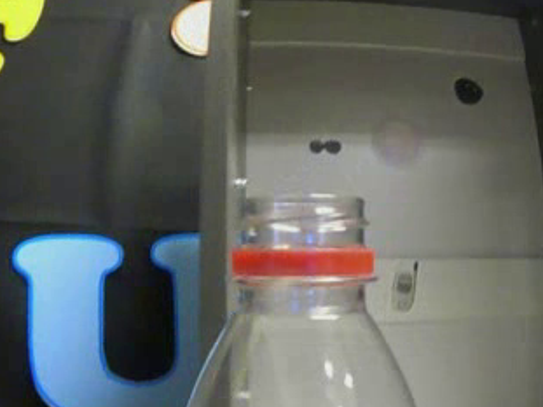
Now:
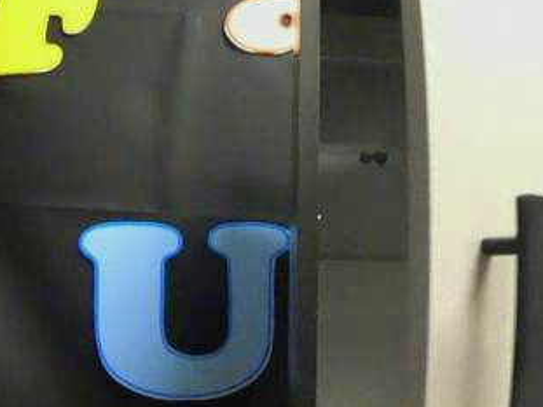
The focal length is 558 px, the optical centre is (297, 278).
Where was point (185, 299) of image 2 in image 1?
[126, 318]
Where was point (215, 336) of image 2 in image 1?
[160, 360]
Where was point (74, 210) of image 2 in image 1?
[9, 223]
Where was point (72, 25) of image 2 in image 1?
[15, 32]
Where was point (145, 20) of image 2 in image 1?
[91, 26]
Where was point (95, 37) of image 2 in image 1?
[37, 44]
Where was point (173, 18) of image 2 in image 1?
[119, 23]
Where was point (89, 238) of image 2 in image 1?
[24, 252]
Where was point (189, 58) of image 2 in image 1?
[134, 63]
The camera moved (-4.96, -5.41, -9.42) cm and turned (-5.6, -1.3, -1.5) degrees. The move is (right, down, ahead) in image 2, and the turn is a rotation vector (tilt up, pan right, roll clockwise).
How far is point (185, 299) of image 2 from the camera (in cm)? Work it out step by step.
In image 1: (126, 318)
Lens distortion: too large to triangulate
Depth by eye ≈ 82.6 cm
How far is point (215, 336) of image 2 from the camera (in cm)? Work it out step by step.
In image 1: (160, 360)
Lens distortion: too large to triangulate
Depth by eye ≈ 83.0 cm
